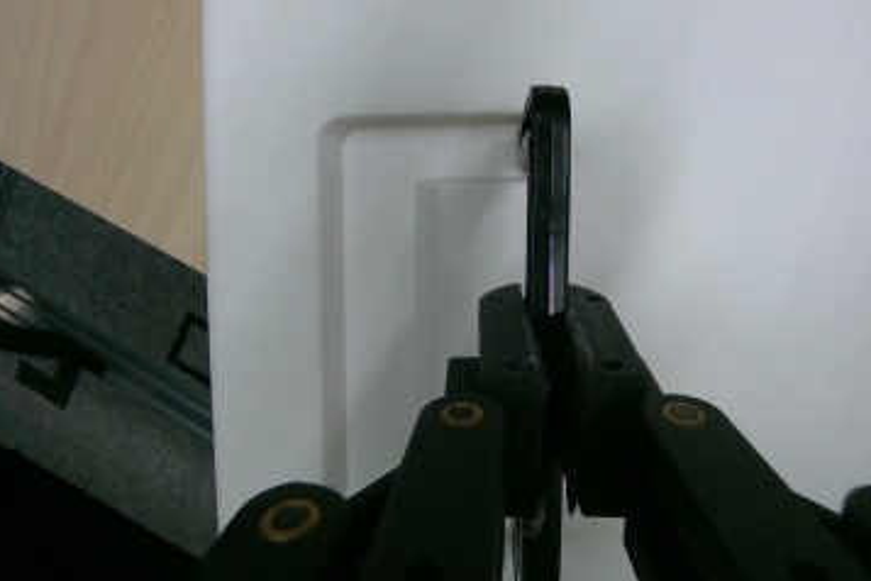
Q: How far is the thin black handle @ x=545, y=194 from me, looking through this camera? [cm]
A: Approximately 9.4cm.
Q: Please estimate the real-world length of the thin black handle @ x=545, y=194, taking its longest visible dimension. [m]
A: Approximately 0.042m.
